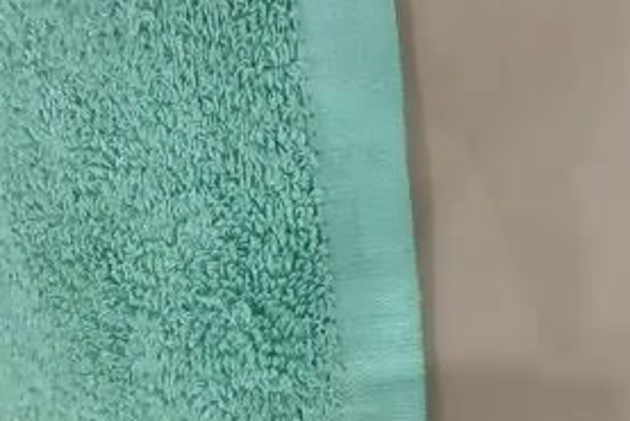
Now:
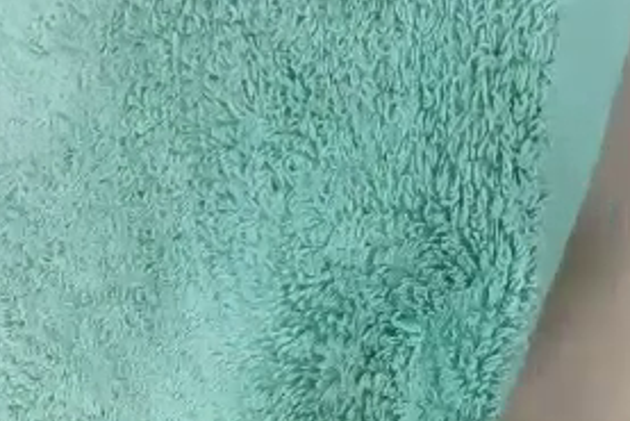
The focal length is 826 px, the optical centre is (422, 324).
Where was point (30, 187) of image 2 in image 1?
out of view
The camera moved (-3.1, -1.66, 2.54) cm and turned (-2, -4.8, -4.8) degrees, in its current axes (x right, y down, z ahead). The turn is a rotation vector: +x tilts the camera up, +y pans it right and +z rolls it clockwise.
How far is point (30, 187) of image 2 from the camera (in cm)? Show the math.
Same point in image 1: out of view, so can't triangulate
Depth by eye ~ 13.9 cm
